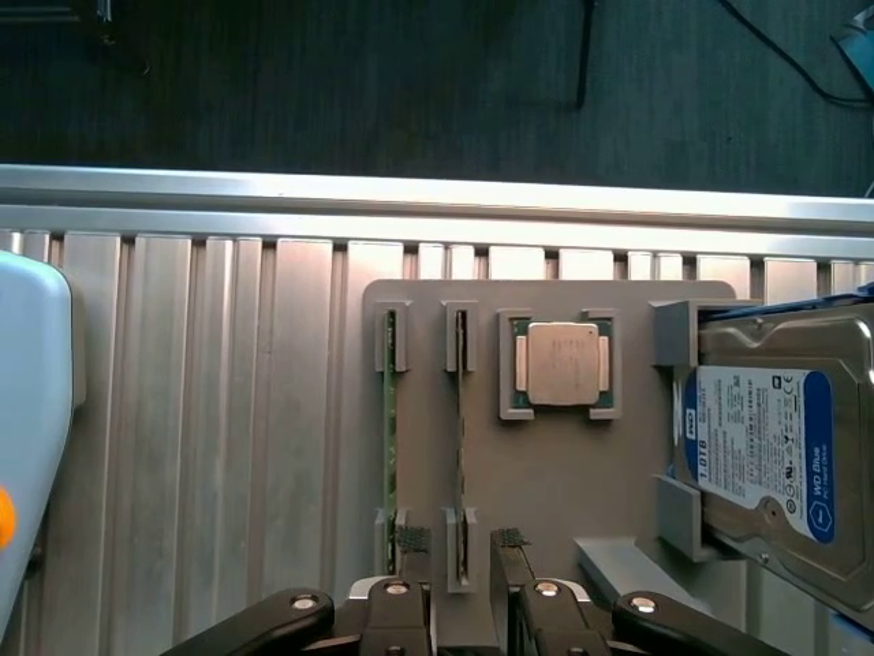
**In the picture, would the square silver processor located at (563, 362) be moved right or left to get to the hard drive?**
Right

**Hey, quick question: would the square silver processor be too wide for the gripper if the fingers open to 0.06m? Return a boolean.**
False

